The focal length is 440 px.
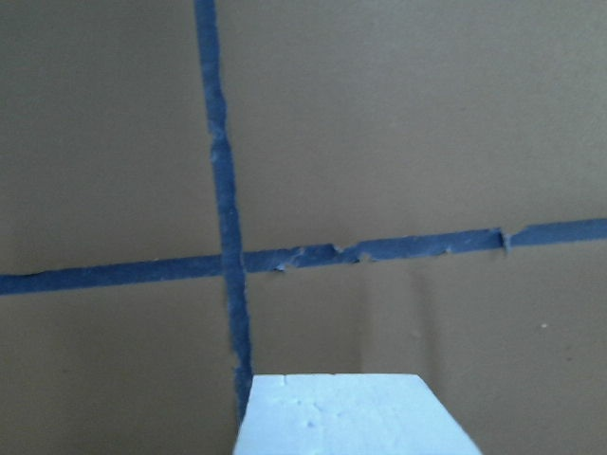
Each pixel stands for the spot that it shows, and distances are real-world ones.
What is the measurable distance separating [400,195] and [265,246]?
0.068 metres

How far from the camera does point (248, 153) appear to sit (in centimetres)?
20.6

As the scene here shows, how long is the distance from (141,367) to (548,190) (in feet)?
0.691

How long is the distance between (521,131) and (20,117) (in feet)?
0.781

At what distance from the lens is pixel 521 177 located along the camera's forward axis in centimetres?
20.8

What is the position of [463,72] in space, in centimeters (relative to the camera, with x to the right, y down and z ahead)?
(7.6, -7.3, 20.9)

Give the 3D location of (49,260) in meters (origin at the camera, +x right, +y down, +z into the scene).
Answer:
(-0.119, 0.016, 0.204)

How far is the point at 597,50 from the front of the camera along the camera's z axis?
0.212 m

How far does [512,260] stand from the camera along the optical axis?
207 mm

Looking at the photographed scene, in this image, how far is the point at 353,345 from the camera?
206 millimetres

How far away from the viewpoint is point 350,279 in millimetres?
207

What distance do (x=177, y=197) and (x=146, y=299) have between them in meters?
0.050

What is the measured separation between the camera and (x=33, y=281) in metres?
0.206

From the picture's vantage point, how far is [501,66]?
0.690 ft

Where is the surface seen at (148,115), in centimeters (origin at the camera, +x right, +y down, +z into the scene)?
(-7.3, -5.2, 20.6)

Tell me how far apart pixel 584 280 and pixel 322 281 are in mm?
125

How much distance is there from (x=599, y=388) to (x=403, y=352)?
3.77 inches

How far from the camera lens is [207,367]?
8.10 inches
